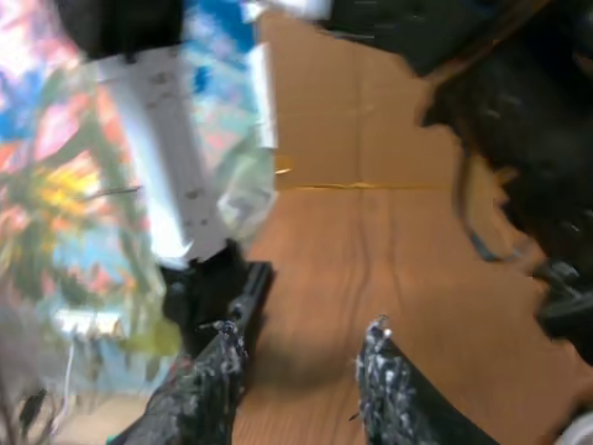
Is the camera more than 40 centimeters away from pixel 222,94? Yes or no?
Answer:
Yes.
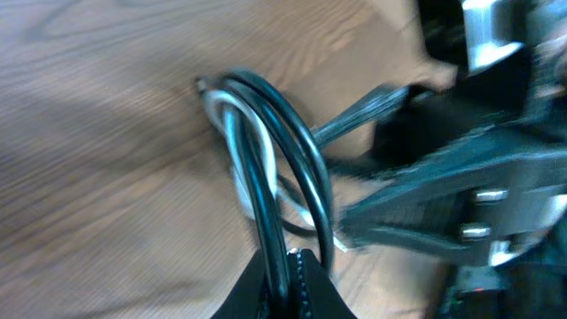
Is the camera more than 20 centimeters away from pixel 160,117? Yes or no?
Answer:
Yes.
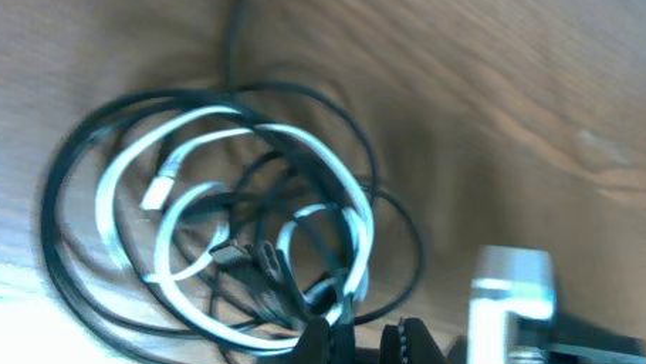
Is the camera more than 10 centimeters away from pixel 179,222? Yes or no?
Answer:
Yes.
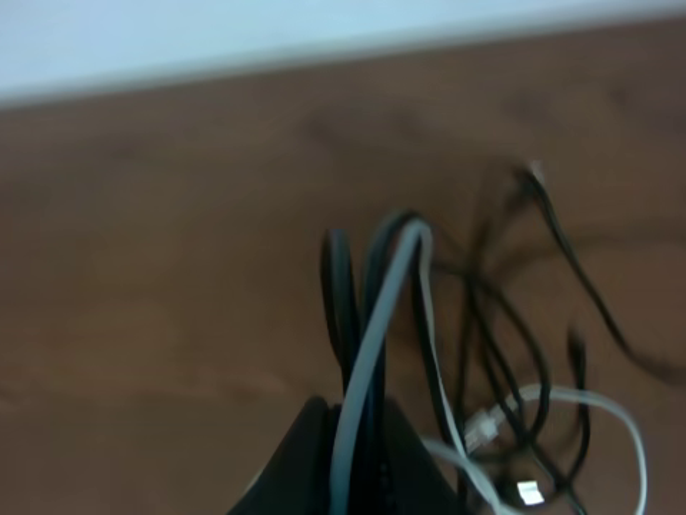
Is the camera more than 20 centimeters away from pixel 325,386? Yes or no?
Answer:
Yes.
